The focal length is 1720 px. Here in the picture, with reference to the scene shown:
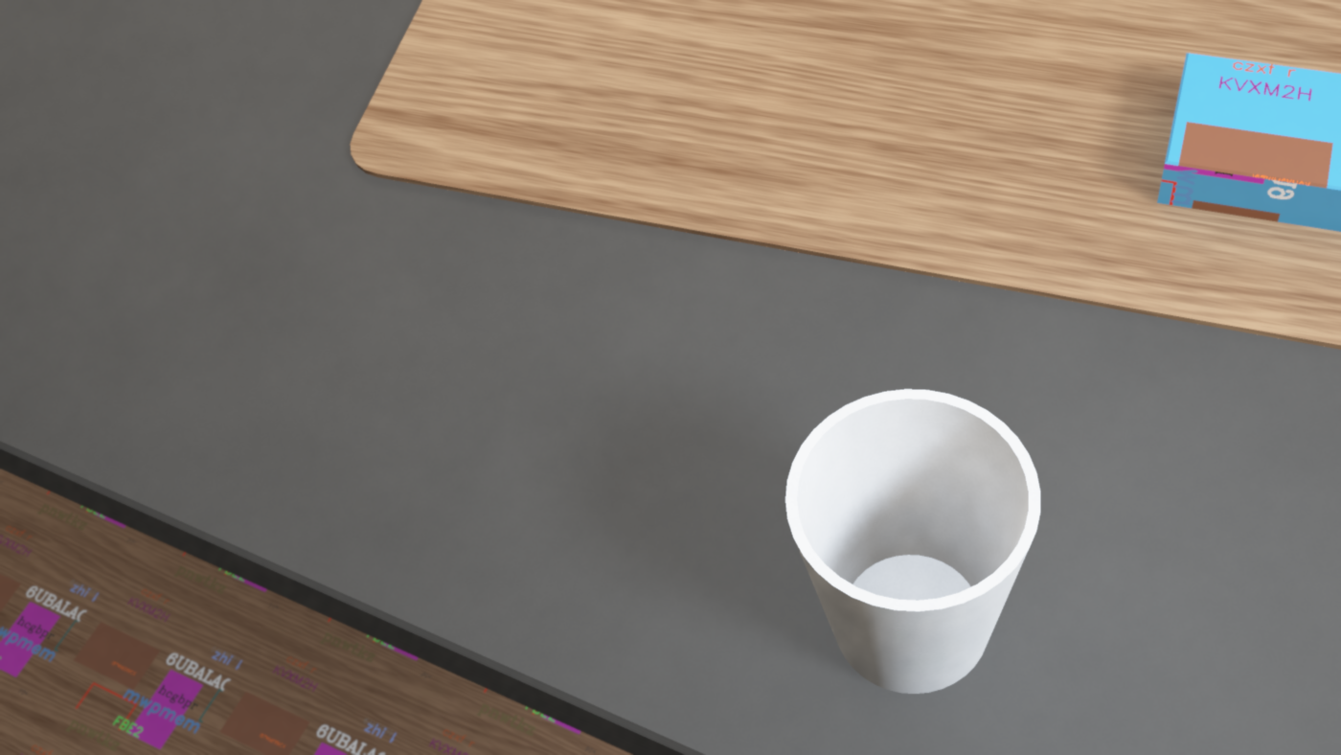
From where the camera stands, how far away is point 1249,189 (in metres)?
0.579

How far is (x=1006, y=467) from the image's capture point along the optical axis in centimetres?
47.4

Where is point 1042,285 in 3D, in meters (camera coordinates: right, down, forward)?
(0.127, -0.032, 0.587)

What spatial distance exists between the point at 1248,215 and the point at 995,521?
0.568 ft

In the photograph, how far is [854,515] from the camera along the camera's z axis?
512 millimetres

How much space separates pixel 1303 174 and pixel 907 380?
148 millimetres

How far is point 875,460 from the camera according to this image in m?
0.498

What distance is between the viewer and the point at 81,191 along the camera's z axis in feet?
2.180

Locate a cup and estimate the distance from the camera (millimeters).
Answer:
[913,532], 526 millimeters

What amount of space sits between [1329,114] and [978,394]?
15.5 cm

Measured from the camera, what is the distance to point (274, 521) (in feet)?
1.881

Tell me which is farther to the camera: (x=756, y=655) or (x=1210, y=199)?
(x=1210, y=199)

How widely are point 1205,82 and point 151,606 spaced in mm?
1220

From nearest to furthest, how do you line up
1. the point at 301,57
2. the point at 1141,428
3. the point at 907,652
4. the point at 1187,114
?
1. the point at 907,652
2. the point at 1141,428
3. the point at 1187,114
4. the point at 301,57

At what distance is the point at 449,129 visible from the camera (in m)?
0.657

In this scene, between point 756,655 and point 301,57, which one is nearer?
point 756,655

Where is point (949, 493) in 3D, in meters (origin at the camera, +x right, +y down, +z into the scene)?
(0.082, 0.034, 0.506)

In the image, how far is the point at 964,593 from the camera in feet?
1.458
